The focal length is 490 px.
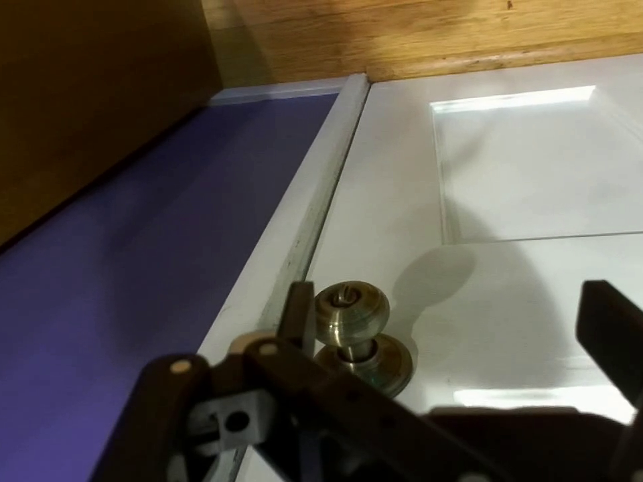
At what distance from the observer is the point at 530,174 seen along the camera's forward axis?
576 millimetres

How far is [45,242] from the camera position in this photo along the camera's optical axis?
23.64 inches

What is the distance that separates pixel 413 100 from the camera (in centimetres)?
93.9

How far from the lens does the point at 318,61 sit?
3.751ft

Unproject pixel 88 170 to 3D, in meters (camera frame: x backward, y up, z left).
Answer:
(-0.730, 0.101, 0.333)

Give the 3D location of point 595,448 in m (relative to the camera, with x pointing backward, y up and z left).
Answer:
(-0.082, -0.036, -0.048)

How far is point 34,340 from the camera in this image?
431 mm

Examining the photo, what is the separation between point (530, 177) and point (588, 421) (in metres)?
0.529

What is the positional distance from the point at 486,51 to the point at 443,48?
0.093 metres

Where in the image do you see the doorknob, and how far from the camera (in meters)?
[352, 314], 0.291 meters

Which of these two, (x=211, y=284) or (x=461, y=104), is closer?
(x=211, y=284)

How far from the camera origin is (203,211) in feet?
2.012

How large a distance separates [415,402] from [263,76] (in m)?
1.033

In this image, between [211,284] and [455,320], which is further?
[211,284]

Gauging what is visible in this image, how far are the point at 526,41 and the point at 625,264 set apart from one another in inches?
32.20

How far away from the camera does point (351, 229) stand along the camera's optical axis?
51.0 centimetres

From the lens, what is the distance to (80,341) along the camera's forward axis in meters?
0.418

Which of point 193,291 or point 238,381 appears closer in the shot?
point 238,381
